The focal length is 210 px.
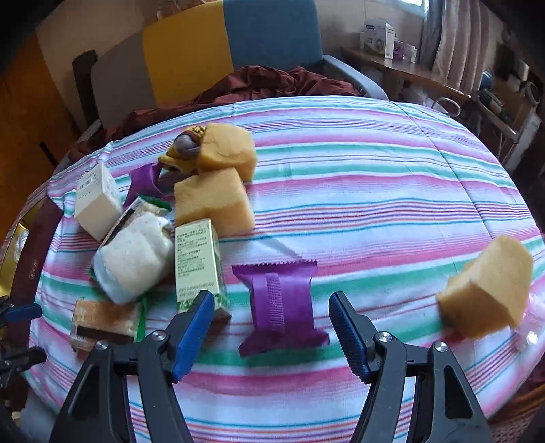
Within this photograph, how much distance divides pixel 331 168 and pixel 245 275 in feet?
0.522

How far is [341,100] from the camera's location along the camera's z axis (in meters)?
0.322

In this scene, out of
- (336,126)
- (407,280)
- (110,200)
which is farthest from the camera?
(336,126)

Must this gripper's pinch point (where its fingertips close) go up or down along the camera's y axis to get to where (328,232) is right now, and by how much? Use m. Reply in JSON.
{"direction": "up", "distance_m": 0.041}

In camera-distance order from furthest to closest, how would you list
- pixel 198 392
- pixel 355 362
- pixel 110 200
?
1. pixel 110 200
2. pixel 198 392
3. pixel 355 362

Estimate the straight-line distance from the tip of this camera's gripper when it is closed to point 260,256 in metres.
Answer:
0.047

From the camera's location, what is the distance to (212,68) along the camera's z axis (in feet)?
2.029

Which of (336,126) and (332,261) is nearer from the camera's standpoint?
(332,261)

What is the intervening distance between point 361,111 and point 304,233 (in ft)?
0.923

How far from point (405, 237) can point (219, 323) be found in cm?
17.4

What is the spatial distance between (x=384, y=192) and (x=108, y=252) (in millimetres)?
262

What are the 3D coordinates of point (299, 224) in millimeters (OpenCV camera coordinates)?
(25, -13, 183)

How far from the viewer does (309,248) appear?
6.65 inches

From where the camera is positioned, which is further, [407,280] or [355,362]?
[407,280]

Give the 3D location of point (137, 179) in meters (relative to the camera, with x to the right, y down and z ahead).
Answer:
(-0.159, -0.071, 0.205)

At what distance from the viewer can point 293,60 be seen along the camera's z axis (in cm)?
61.5

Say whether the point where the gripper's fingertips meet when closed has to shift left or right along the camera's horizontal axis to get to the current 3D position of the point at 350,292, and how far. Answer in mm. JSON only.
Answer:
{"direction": "right", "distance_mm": 57}

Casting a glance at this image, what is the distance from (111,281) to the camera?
118 millimetres

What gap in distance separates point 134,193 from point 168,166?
5.2 cm

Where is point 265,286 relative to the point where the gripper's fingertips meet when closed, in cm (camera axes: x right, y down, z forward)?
(-0.5, -0.8, -0.6)

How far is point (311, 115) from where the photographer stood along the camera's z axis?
291 millimetres

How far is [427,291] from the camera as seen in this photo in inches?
5.28

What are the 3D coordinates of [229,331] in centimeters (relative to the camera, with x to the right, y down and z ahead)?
(-3.0, 6.6, 13.7)

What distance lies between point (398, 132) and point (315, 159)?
17.1 centimetres

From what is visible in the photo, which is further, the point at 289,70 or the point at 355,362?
the point at 289,70

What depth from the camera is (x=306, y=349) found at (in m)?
0.125

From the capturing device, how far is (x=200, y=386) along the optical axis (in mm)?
115
